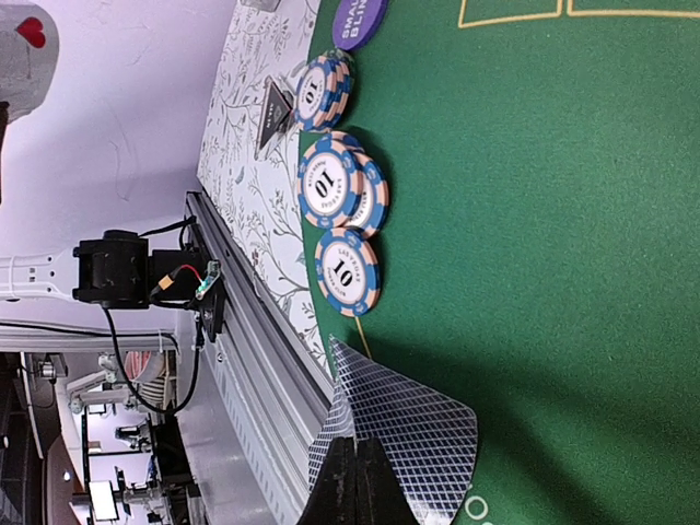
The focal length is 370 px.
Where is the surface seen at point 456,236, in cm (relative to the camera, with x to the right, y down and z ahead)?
(3.5, -0.8, 12.0)

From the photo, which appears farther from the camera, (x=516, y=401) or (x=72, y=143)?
(x=72, y=143)

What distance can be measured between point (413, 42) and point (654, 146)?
0.347 feet

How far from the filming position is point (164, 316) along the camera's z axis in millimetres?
668

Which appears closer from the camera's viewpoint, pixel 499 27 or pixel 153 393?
pixel 499 27

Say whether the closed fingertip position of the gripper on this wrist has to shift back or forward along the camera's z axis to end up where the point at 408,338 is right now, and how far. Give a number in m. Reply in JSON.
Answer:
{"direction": "forward", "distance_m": 0.044}

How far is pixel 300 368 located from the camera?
0.219m

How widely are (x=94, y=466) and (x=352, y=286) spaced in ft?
13.824

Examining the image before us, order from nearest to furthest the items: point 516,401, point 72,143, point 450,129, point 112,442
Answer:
1. point 516,401
2. point 450,129
3. point 72,143
4. point 112,442

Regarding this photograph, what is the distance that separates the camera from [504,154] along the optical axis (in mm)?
104

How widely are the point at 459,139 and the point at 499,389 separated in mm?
82

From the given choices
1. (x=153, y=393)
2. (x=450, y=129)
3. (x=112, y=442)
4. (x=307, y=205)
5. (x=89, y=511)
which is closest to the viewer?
(x=450, y=129)

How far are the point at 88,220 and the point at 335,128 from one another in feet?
1.804

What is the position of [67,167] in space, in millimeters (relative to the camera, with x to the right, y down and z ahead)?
(-456, -148, 465)

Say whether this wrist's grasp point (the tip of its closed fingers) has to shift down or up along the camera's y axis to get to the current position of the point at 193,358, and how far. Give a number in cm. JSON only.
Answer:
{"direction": "down", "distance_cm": 9.7}

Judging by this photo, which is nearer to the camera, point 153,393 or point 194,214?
point 194,214

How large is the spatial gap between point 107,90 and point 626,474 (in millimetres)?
668

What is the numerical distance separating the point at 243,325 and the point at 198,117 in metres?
0.408

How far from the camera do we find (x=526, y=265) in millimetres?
98

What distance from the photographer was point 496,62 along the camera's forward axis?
104mm

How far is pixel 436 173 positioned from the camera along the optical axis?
0.419 feet

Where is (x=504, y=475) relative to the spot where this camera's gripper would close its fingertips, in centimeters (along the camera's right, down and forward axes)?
(4.7, 1.5, 0.4)

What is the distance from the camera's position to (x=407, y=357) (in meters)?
0.138

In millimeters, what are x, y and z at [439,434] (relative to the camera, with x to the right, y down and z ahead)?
(29, 58, 112)

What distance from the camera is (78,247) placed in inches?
13.01

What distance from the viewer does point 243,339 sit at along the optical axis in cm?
31.1

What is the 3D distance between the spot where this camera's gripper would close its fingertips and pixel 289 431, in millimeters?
157
